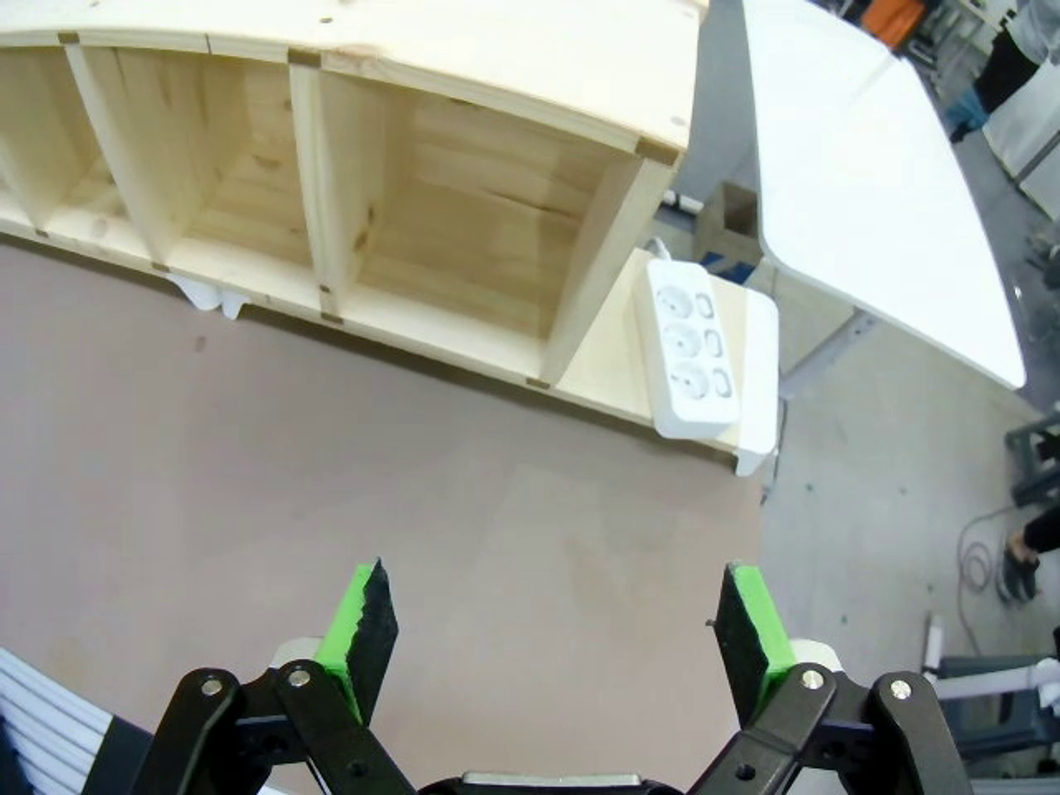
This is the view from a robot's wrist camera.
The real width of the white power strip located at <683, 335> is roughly 81 mm.
